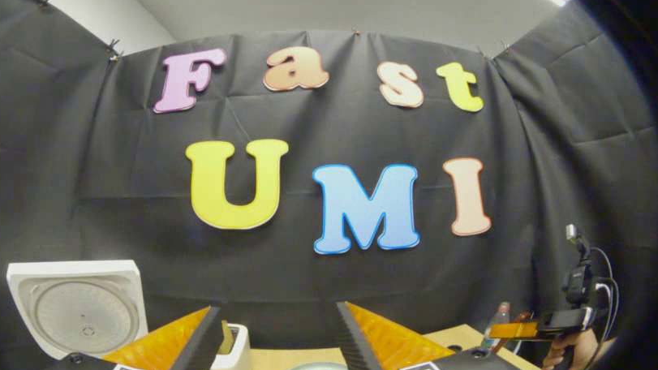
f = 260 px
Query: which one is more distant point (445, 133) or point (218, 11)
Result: point (218, 11)
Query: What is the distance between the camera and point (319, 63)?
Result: approximately 0.950 m
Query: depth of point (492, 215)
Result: approximately 0.895 m
